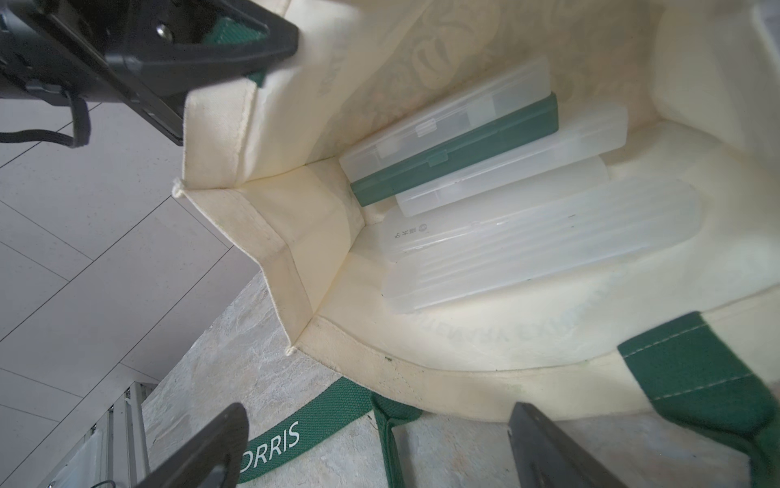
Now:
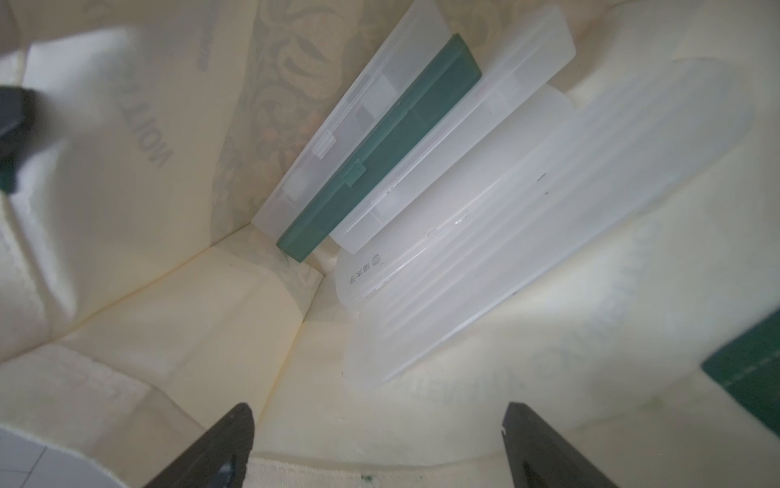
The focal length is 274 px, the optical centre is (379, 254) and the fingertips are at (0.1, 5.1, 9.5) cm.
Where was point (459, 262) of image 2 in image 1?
[492, 250]
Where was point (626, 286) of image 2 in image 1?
[594, 300]
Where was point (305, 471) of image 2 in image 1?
[351, 339]
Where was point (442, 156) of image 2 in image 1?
[506, 172]
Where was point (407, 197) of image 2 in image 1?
[467, 192]
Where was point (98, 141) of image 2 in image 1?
[311, 73]
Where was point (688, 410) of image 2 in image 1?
[601, 368]
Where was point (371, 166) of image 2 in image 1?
[452, 158]
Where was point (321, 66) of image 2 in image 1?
[442, 65]
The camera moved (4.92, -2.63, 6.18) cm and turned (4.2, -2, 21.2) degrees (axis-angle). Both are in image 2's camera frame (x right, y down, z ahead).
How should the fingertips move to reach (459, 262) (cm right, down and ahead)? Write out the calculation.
In image 1: (492, 250)
Lens distortion: small
Corrected for the turn = (492, 250) rotated by (-4.2, 2, -21.2) degrees = (497, 227)
Shift in x = 497 − 459 = 38 px
Pixels from centre = 497 − 379 = 118 px
Depth = (focal length × move right − pixels from centre × move ahead) / shift = (274 × 4.92 − 118 × 6.18) / 38 = (1348.08 − 729.24) / 38 = 618.84 / 38 = 16.3 cm
Right of the camera = (x − centre x) × depth / focal length = (459 − 379) × 16.3 / 274 = 4.8 cm
Down from the camera = (y − centre y) × depth / focal length = (262 − 254) × 16.3 / 274 = 0.5 cm
Offset = (right, down, depth) − fingertips = (4.8, 0.5, 16.3) − (0.1, 5.1, 9.5) = (4.7, -4.6, 6.8) cm
Between the fingers? no
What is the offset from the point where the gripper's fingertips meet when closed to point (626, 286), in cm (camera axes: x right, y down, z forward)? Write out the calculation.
In image 1: (594, 300)
Lens distortion: small
Corrected for the turn = (594, 300) rotated by (-4.2, 2, -21.2) degrees = (617, 236)
Shift in y = 236 − 286 = -50 px
Pixels from centre = 236 − 254 = -18 px
Depth = (focal length × move down − pixels from centre × move ahead) / shift = (274 × (-2.63) − (-18) × 6.18) / (-50) = (-720.62 − (-111.24)) / (-50) = -609.38 / (-50) = 12.2 cm
Right of the camera = (x − centre x) × depth / focal length = (626 − 379) × 12.2 / 274 = 11.0 cm
Down from the camera = (y − centre y) × depth / focal length = (286 − 254) × 12.2 / 274 = 1.4 cm
Offset = (right, down, depth) − fingertips = (11.0, 1.4, 12.2) − (0.1, 5.1, 9.5) = (10.9, -3.7, 2.7) cm
Between the fingers? no
